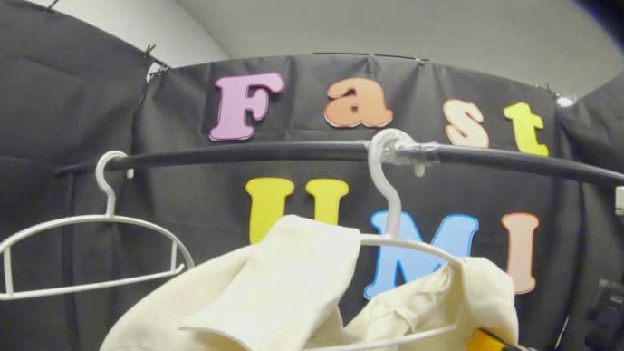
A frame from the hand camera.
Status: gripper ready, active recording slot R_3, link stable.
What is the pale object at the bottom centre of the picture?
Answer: It is a cream-coloured garment, which looks like a shirt or jacket.
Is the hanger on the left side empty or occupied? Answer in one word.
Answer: Empty
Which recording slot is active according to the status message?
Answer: The active recording slot is R_3.
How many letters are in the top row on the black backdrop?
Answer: Four letters
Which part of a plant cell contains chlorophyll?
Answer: The chloroplasts
The point at x=198, y=77 is further than the black rail located at x=303, y=153 by how much? I need it in centimeters. No need to be exact. Spell it out.
Answer: Ninety-one centimetres
